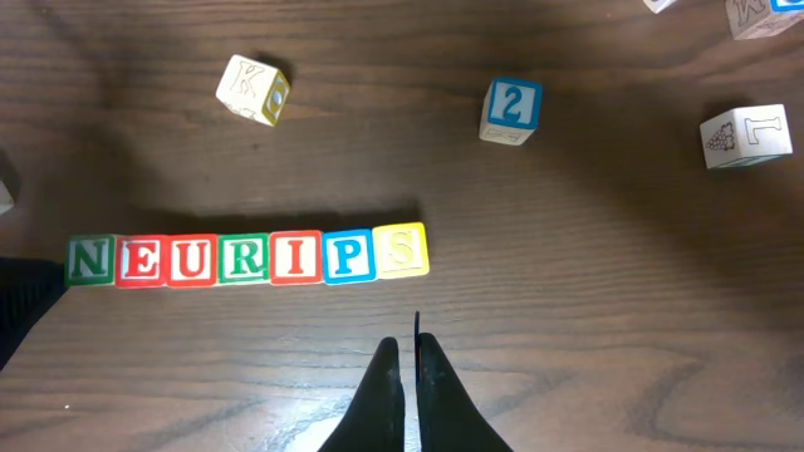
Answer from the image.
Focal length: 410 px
Input: How far from the camera would you say the yellow-faced cube @ (253, 93) is? In inches, please. Answer in JSON.
Output: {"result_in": 9.6}
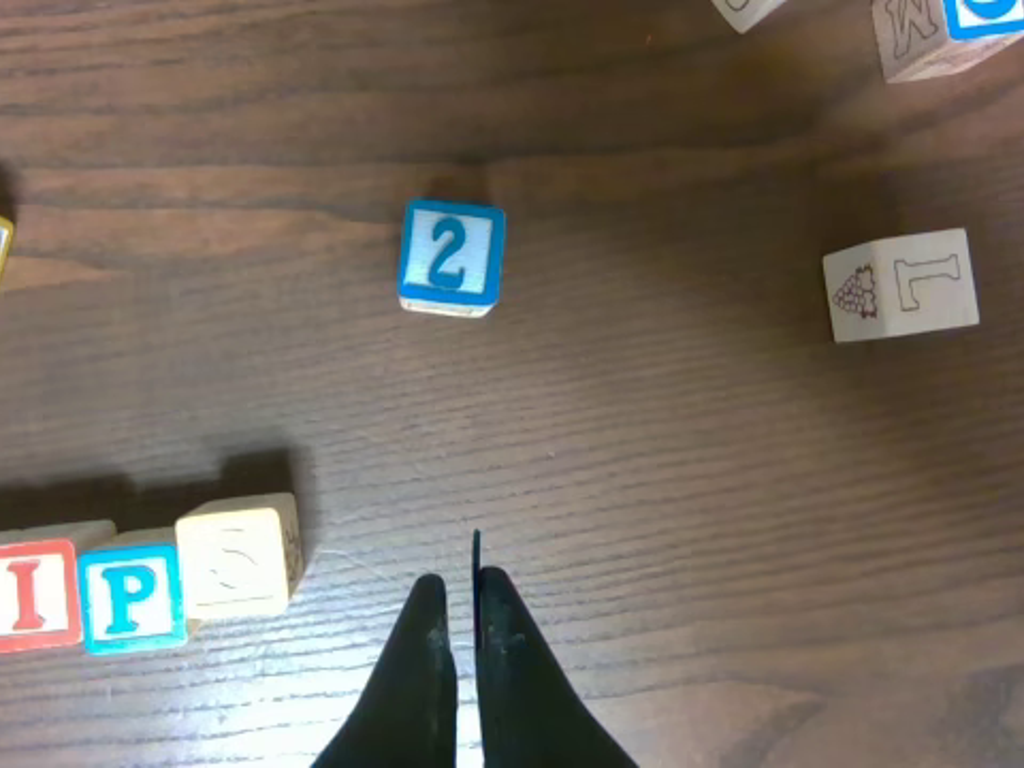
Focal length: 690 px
Input: How far from the camera would you say the blue-edged cube @ (126, 572) is? In inches, please. Answer in JSON.
Output: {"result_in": 7.8}
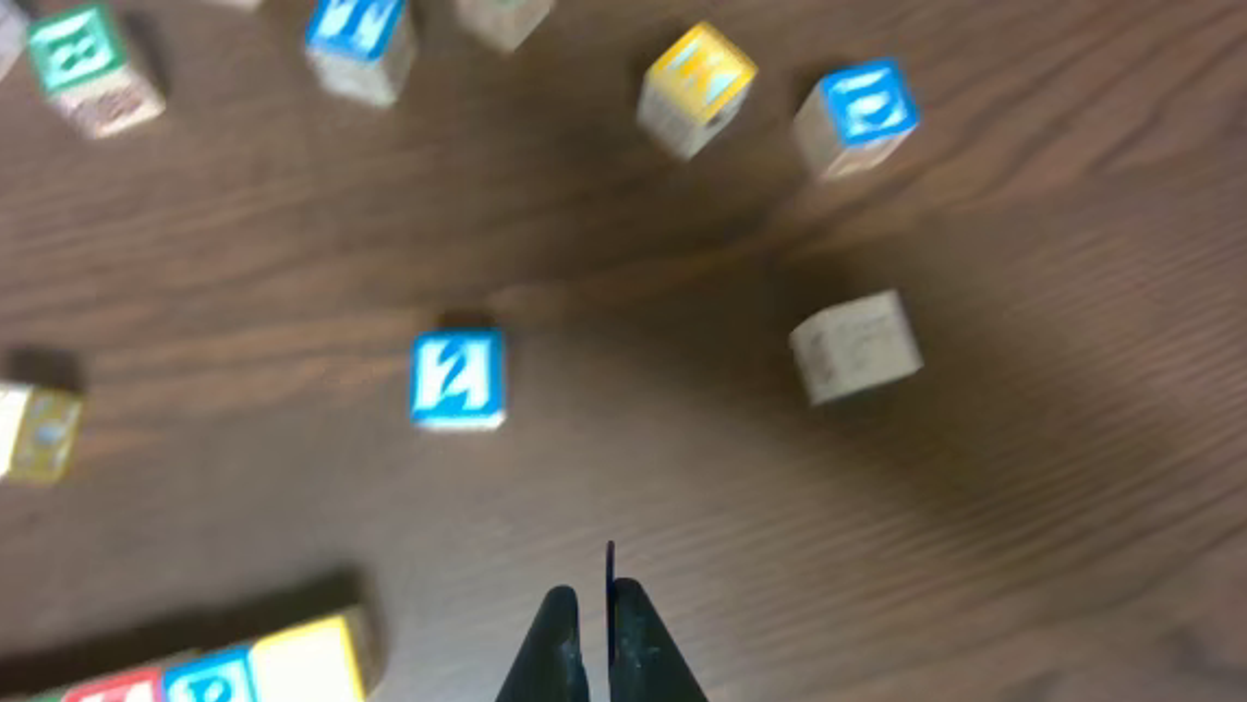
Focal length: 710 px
Input: How far from the camera would you say the yellow-faced cube @ (703, 73) is? In inches, please. Answer in JSON.
Output: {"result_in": 10.5}
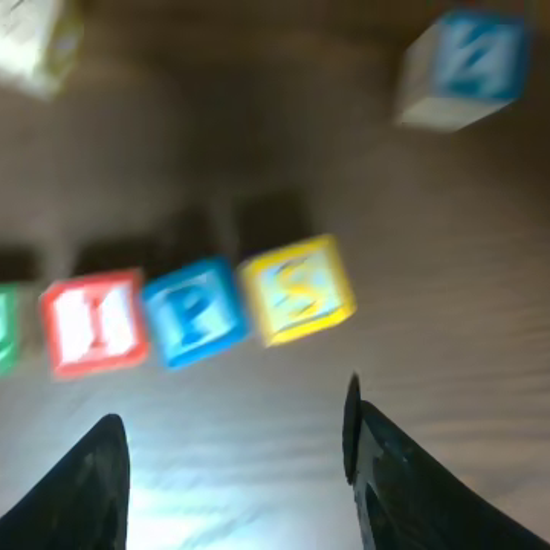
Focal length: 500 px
Input: How far from the camera would you say the yellow-faced cube @ (300, 297) is? In inches, please. Answer in JSON.
Output: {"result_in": 6.8}
